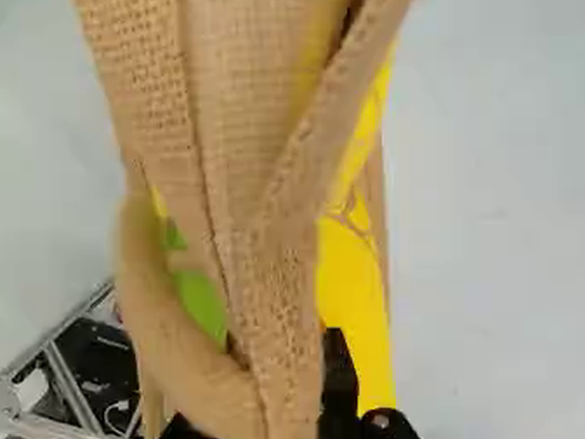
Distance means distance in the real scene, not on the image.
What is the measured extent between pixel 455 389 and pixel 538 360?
0.741ft

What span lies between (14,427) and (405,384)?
35.48 inches

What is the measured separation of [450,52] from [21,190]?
1.01 meters

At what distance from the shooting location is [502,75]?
0.91 m

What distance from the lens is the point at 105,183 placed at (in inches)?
37.96

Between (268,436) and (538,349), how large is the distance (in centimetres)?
118.3

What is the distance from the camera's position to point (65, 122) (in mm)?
934

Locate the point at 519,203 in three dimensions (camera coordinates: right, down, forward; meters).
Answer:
(0.528, -0.033, 0.973)

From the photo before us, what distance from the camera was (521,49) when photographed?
2.946 feet

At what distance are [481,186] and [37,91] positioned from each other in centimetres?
101.9

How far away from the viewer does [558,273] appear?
3.308 feet

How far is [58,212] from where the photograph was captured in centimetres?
97.9

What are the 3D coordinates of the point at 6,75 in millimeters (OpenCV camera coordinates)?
(-627, -313, 912)

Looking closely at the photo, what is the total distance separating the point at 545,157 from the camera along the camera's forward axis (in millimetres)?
948

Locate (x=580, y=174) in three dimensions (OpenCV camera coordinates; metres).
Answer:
(0.655, -0.100, 0.955)

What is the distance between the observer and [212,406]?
10.7 cm

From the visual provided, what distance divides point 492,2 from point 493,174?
0.35 m

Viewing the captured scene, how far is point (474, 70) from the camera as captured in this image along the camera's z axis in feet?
2.98
